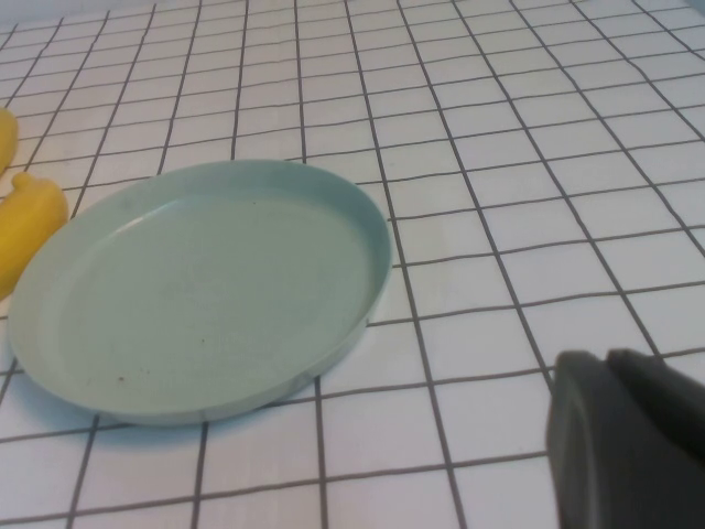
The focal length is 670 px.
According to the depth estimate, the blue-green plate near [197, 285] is 13.8 in from the camera.
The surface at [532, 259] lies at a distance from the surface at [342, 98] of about 9.0 in.
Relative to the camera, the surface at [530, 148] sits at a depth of 16.6 in.
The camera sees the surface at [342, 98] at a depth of 19.9 in.
